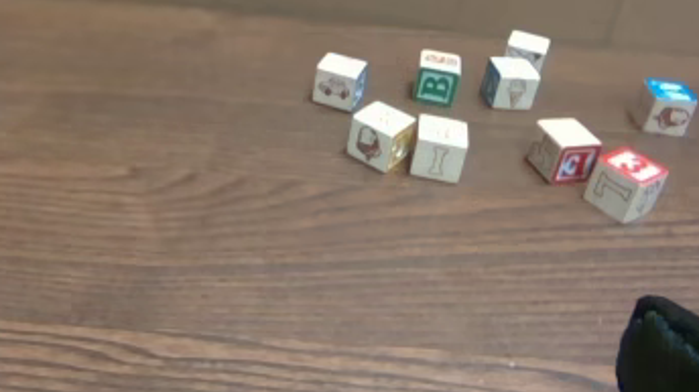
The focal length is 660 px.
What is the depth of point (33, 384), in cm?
26.8
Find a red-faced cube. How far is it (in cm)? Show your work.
Position in the image: (628, 177)
Opposite edges: (595, 167), (655, 202)
Apparent size = √((655 - 595)² + (202 - 167)²) = 69 px
Physical size ≈ 3.9 cm
Distance from the camera = focal length × physical size / apparent size = 660 × 3.9 / 69 = 37.3 cm
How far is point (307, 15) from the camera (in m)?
0.618
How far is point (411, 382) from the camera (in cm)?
28.6
